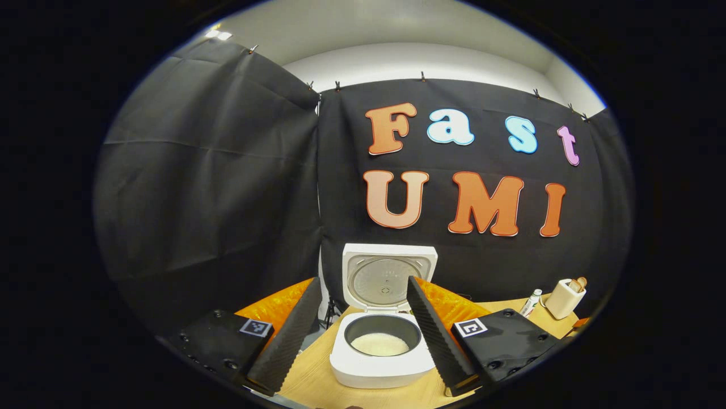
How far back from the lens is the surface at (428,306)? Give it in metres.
0.094 m
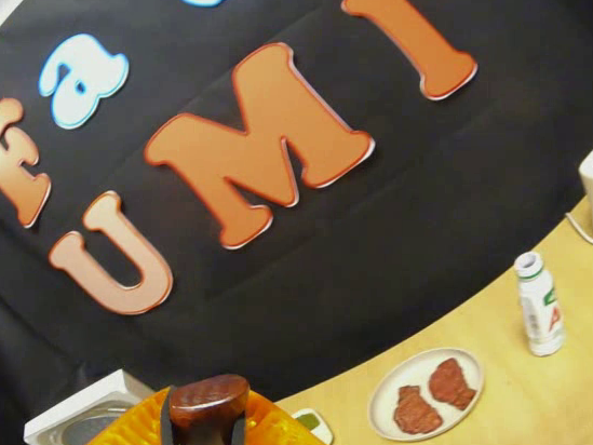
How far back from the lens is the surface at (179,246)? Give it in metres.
0.713 m
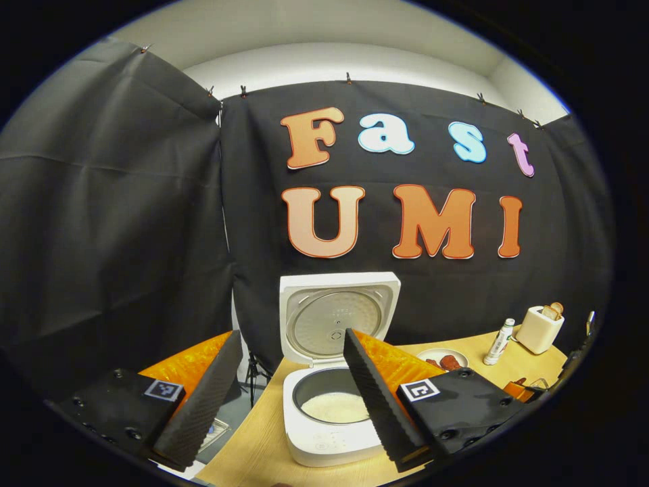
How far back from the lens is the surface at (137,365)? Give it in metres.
0.334 m
